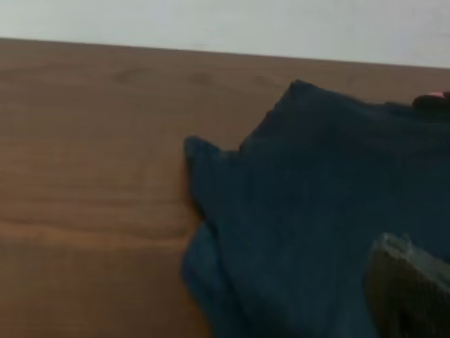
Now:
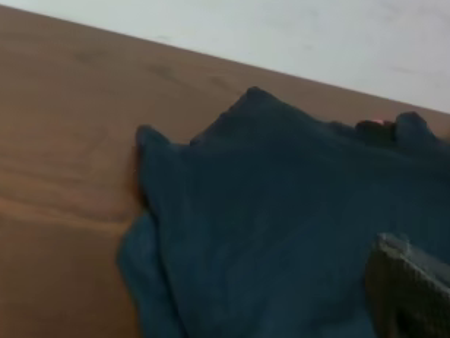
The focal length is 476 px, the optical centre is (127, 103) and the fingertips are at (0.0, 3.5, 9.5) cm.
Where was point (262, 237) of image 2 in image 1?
[324, 235]
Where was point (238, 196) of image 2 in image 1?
[295, 196]
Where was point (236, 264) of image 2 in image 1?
[301, 266]
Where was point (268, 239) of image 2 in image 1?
[330, 236]
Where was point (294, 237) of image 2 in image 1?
[358, 231]
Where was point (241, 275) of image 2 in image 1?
[308, 277]
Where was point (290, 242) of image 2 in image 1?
[354, 236]
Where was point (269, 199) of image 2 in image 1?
[327, 194]
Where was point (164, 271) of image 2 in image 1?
[229, 281]
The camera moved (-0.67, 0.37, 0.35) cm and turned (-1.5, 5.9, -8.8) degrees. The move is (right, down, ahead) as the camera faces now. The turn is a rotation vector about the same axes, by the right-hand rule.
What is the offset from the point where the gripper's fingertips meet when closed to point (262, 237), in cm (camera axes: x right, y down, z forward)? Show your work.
Match in image 1: (324, 235)
Lens distortion: small, but the parallax is too slight for a reliable depth
Depth ~ 28.4 cm
Right of the camera = (x - centre x) * depth / focal length = (262 - 127) * 28.4 / 476 = 8.1 cm
Down from the camera = (y - centre y) * depth / focal length = (237 - 103) * 28.4 / 476 = 8.0 cm
From the fingertips = (right, down, depth) - fingertips = (8.1, 8.0, 28.4) - (0.0, 3.5, 9.5) = (8.1, 4.5, 18.9) cm
Between the fingers? no
